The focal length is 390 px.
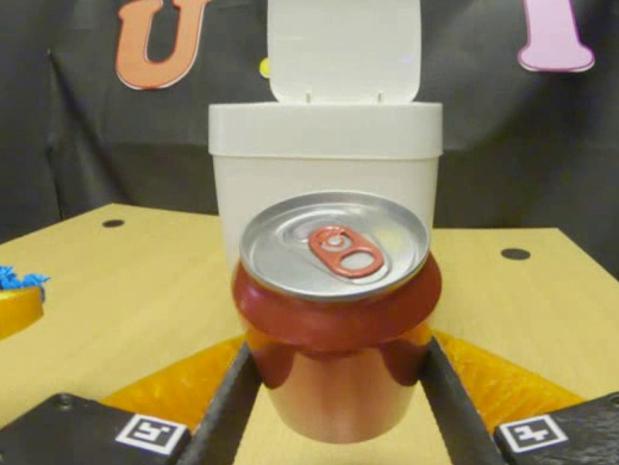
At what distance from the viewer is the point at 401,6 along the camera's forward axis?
14.09 inches

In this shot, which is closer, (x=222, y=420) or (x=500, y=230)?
(x=222, y=420)

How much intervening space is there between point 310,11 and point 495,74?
428 mm

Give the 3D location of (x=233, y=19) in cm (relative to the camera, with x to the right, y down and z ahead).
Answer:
(-19.1, -54.8, 74.3)

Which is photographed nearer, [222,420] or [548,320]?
[222,420]

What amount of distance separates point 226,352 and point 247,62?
0.802 metres

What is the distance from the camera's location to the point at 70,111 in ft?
2.942

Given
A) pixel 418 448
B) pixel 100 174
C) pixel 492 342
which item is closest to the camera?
pixel 418 448

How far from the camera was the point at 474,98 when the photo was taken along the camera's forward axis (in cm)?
64.2

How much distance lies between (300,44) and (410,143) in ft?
0.811

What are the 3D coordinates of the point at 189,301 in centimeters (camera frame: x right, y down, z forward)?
(-16.8, 11.4, 51.2)

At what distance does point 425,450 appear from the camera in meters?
0.258

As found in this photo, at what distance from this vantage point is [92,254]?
650 millimetres

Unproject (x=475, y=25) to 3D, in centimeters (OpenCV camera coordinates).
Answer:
(32.5, -45.1, 58.9)

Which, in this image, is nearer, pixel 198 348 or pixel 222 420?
pixel 222 420

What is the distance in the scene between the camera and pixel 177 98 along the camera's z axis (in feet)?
2.712

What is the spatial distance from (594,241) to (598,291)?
32.1cm

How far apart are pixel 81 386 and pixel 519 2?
978 millimetres

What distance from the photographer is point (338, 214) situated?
0.111m

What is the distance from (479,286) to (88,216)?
2.968ft

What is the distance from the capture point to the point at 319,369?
10.0cm

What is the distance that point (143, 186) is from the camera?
0.937m

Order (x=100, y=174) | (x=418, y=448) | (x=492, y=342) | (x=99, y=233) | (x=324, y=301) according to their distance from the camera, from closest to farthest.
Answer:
(x=324, y=301)
(x=418, y=448)
(x=492, y=342)
(x=99, y=233)
(x=100, y=174)
